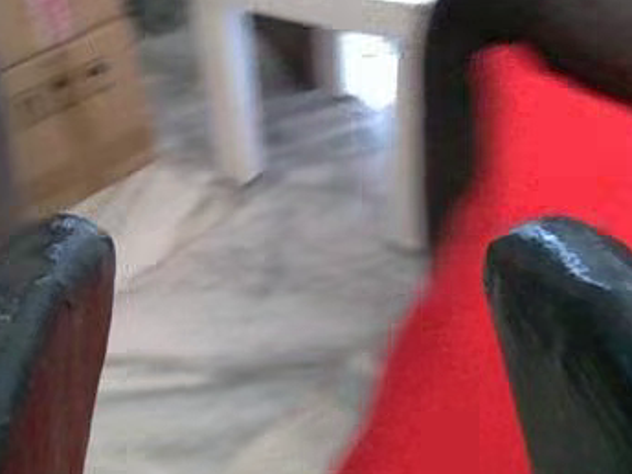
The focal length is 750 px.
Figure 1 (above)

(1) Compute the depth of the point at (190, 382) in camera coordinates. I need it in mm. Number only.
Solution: 829
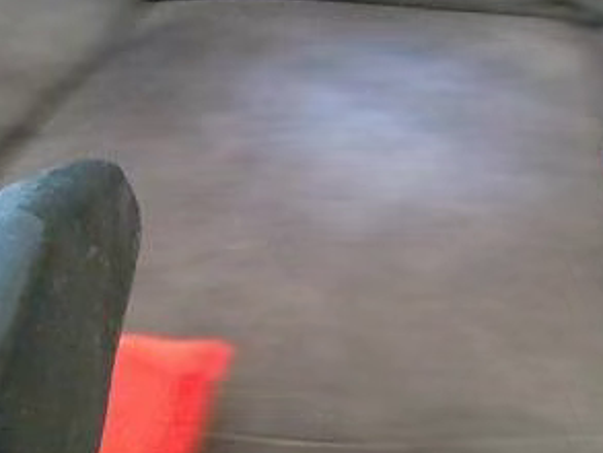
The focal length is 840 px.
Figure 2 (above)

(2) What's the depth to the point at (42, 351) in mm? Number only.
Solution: 68
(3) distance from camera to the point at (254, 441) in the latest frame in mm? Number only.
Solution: 536
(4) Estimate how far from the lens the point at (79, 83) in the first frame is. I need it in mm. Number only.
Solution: 981
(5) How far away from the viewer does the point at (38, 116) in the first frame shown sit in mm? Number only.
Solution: 953
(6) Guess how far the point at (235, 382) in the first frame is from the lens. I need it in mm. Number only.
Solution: 828
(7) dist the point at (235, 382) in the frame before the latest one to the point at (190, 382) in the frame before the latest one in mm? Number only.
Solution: 52
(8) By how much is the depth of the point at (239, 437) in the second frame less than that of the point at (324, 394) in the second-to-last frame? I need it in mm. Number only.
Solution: 281
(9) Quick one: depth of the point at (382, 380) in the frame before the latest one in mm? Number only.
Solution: 407
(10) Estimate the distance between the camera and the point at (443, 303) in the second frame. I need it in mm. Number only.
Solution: 541
